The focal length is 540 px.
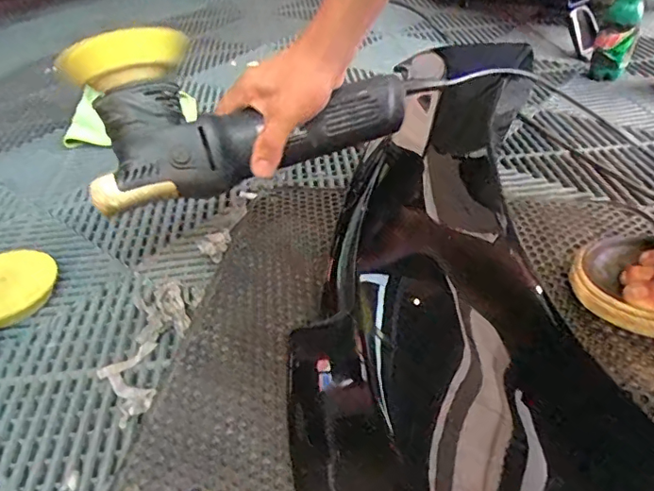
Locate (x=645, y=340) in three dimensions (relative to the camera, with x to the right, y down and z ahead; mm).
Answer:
(263, 78, 446)

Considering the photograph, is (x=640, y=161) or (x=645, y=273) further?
(x=640, y=161)

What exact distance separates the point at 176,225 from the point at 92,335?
0.176 m

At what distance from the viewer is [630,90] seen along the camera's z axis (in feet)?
2.726

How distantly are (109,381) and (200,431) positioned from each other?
0.335ft

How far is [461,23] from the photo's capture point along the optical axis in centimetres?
114.4

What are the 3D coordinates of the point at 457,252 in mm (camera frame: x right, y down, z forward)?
(130, 7, 537)

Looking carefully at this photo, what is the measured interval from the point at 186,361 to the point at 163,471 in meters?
0.099

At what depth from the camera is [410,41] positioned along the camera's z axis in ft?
3.686

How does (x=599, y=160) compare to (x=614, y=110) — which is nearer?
(x=599, y=160)

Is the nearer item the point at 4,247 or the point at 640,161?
the point at 4,247

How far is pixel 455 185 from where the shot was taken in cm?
54.5

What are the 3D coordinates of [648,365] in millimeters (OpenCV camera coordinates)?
(253, 94, 424)

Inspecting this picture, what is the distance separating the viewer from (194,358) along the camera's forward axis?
0.456 m

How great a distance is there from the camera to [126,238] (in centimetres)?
62.1

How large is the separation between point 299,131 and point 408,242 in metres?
0.151

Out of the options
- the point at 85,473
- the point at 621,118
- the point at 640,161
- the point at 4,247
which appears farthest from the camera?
the point at 621,118

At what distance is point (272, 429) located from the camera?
0.400 meters

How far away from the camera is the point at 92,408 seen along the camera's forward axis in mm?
439

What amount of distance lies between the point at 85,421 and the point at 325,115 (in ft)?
1.083

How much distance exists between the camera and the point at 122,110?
0.453 meters

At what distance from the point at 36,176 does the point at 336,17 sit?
0.492m

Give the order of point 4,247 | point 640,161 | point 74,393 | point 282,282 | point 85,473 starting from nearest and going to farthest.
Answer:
point 85,473
point 74,393
point 282,282
point 4,247
point 640,161
